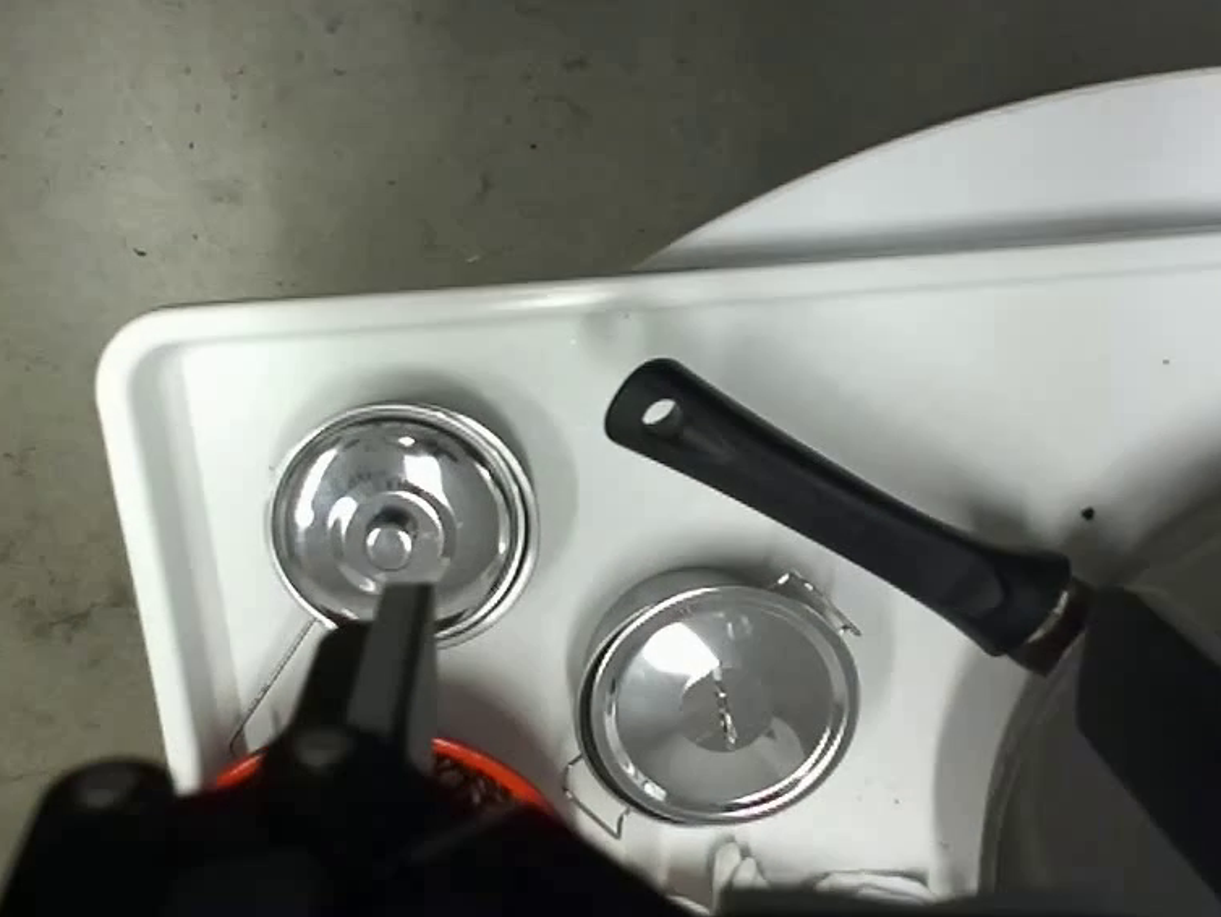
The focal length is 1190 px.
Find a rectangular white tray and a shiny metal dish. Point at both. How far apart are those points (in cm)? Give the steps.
Rectangular white tray: at (1042, 383), depth ≈ 44.2 cm
Shiny metal dish: at (718, 699), depth ≈ 44.2 cm
Gap across the image ≈ 16.8 cm
Depth gap = 44.2 - 44.2 = 0.0 cm
Straight-line distance = √(gap across the image² + depth gap²) = √(16.8² + 0.0²) = 16.8 cm
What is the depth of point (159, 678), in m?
0.45
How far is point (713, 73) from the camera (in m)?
1.12
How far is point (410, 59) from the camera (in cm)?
112.3
